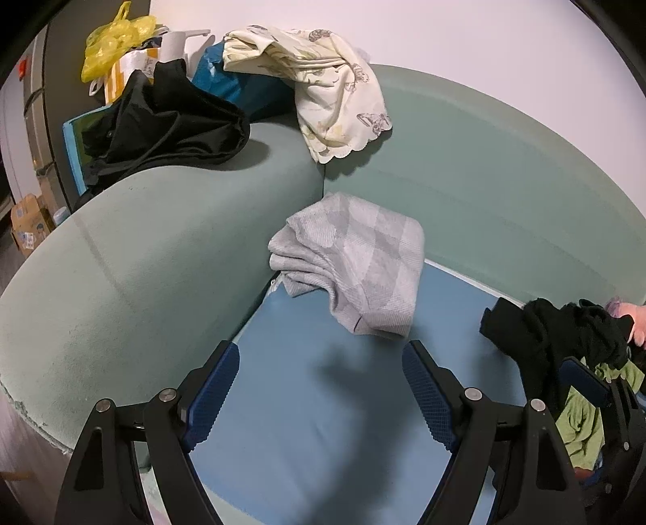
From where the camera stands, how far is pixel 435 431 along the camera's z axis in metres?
0.068

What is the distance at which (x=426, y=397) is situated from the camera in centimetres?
8.2
